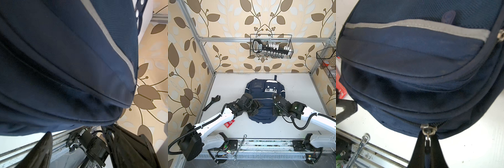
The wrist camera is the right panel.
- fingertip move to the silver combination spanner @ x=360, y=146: 0.21 m left, 0.21 m down, 0.11 m forward
